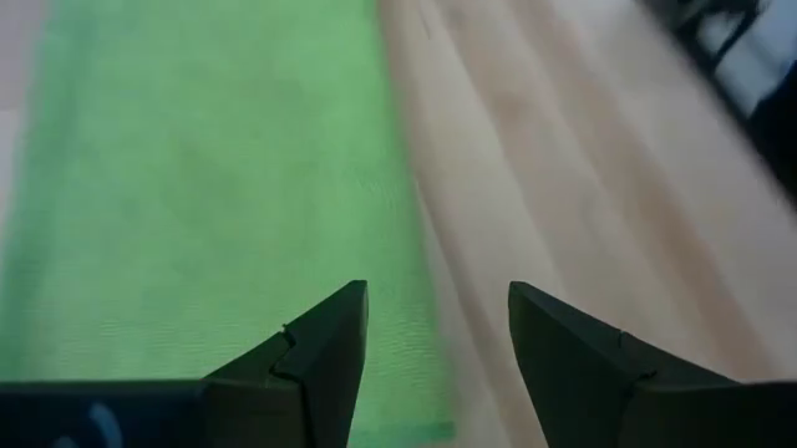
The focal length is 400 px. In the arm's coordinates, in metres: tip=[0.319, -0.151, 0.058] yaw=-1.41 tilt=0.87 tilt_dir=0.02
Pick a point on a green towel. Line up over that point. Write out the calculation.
Green towel: at (214, 199)
Spot straight below the gripper: (406, 341)
Error right in the image ≈ -0.080 m
Error up in the image ≈ 0.051 m
Image right, in the arm's axes = (cos(yaw), sin(yaw)) = (cos(-1.41), sin(-1.41)) = (0.160, -0.987)
Image up, in the arm's axes = (-sin(yaw), cos(yaw)) = (0.987, 0.160)
Move = error right × image right + error up × image up = -0.080 × (0.160, -0.987) + 0.051 × (0.987, 0.160) = (0.038, 0.087) m
Goal = tip + move = (0.319, -0.151) + (0.038, 0.087) = (0.357, -0.064) m
Length of the move = √(0.038² + 0.087²) = 0.095 m
Lined up before the move (within 0.02 m)? 0.095 ≥ 0.02, so no
